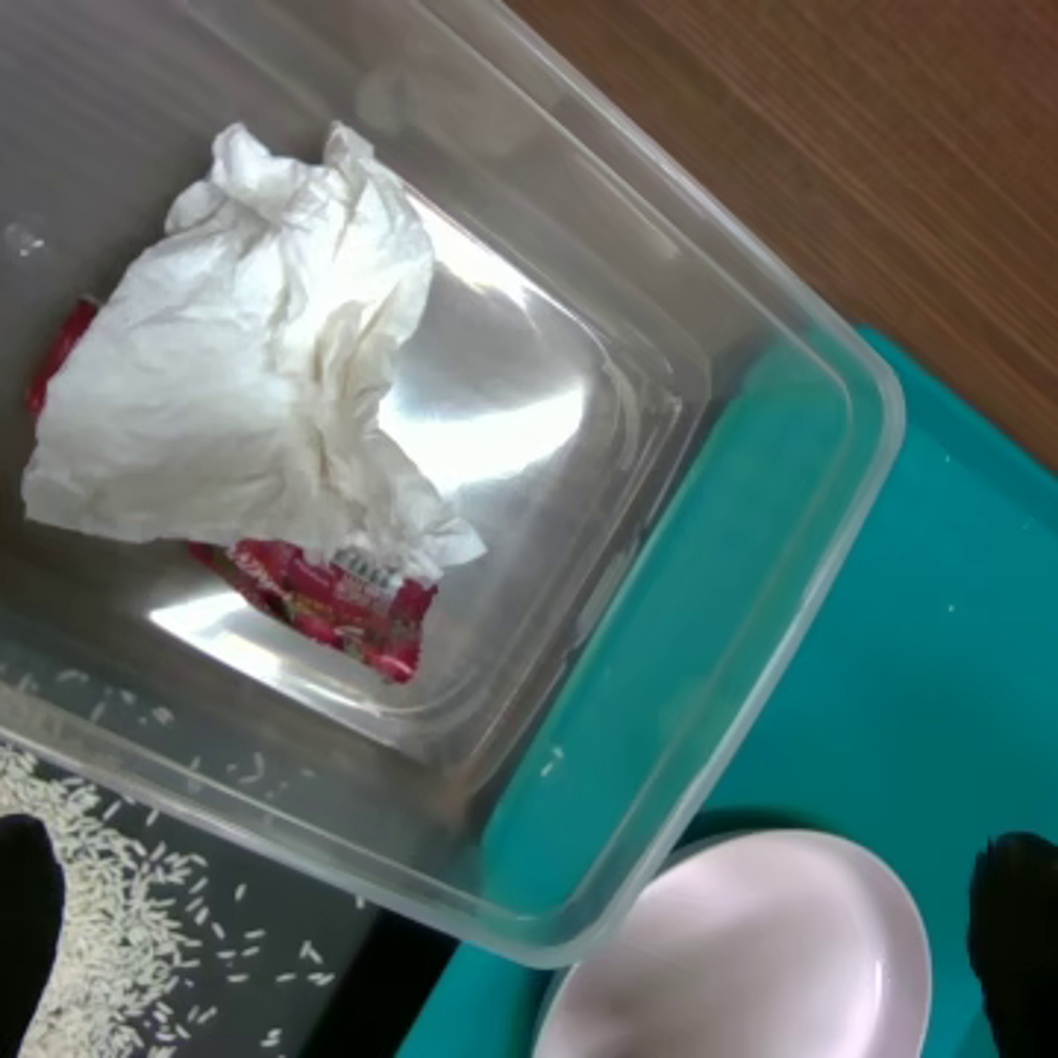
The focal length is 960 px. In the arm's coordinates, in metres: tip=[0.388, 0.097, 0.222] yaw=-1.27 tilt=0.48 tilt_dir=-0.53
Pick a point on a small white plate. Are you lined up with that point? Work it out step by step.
Small white plate: at (762, 959)
Where the gripper would land: (285, 565)
Error right in the picture ≈ 0.197 m
Error up in the picture ≈ -0.187 m
Picture right, in the arm's axes = (cos(yaw), sin(yaw)) = (cos(-1.27), sin(-1.27)) = (0.296, -0.955)
Picture up, in the arm's axes = (-sin(yaw), cos(yaw)) = (0.955, 0.296)
Move = error right * picture right + error up * picture up = 0.197 * (0.296, -0.955) + (-0.187) * (0.955, 0.296) = (-0.120, -0.243) m
Target = tip + move = (0.388, 0.097) + (-0.120, -0.243) = (0.268, -0.146) m
Length of the move = sqrt((-0.120)^2 + (-0.243)^2) = 0.271 m
Lined up (within 0.02 m)? 0.271 >= 0.02, so no
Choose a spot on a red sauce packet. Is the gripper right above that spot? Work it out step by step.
Red sauce packet: at (357, 606)
Where the gripper would land: (285, 565)
Error right in the picture ≈ 0.021 m
Error up in the picture ≈ -0.014 m
Picture right, in the arm's axes = (cos(yaw), sin(yaw)) = (cos(-1.27), sin(-1.27)) = (0.296, -0.955)
Picture up, in the arm's axes = (-sin(yaw), cos(yaw)) = (0.955, 0.296)
Move = error right * picture right + error up * picture up = 0.021 * (0.296, -0.955) + (-0.014) * (0.955, 0.296) = (-0.007, -0.024) m
Target = tip + move = (0.388, 0.097) + (-0.007, -0.024) = (0.381, 0.073) m
Length of the move = sqrt((-0.007)^2 + (-0.024)^2) = 0.025 m
Lined up (within 0.02 m)? 0.025 >= 0.02, so no
